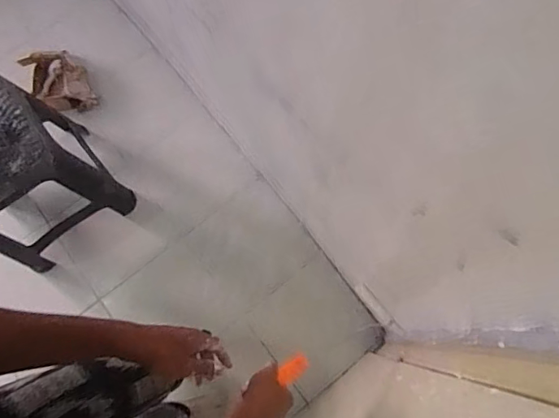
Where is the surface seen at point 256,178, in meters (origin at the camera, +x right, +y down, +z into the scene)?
(-0.076, -0.099, 1.580)

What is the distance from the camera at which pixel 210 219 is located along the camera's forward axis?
5.267ft

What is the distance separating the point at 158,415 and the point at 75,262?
0.563 m

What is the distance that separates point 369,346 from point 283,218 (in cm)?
46.5

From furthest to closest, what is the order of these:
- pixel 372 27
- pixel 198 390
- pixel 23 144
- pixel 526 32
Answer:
pixel 198 390 → pixel 23 144 → pixel 372 27 → pixel 526 32

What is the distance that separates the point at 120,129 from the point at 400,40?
120.3 centimetres

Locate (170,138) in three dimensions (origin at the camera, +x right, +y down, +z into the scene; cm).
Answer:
(-37.8, -24.5, 166.7)

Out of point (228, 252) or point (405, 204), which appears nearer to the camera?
point (405, 204)

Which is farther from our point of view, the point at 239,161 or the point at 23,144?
the point at 239,161

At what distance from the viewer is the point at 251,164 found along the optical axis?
1.580 metres

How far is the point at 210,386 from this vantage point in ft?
4.803

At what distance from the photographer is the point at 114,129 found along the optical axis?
1.691 m

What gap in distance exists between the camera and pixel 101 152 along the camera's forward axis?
5.524ft

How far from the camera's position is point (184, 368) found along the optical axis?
1.973 feet

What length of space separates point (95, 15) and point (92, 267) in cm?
93.3

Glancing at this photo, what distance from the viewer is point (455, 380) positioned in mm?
659

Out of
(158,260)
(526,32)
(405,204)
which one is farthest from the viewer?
(158,260)

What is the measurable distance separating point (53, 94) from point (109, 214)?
1.599 feet

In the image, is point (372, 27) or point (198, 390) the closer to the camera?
point (372, 27)

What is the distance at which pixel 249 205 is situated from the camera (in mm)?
1589

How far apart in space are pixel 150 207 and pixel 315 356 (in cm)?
71.9

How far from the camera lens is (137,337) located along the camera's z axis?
0.571m

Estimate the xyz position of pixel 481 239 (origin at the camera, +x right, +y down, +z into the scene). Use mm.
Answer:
(318, 47, 764)
